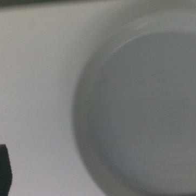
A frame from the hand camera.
Report the distance the grey bowl at 166,114 lies ahead of the fingertips along the gripper's heading. [cm] No need to be exact. Reply in plain English. The grey bowl at 166,114 lies ahead of the gripper tips, along the gripper axis, by 10 centimeters.
Q: lateral offset of the grey bowl at 166,114 from the end effector's fingertips. [cm] No need to be exact. Reply in plain English. Relative to the jaws, the side-to-side position of the grey bowl at 166,114 is 6 centimeters right.
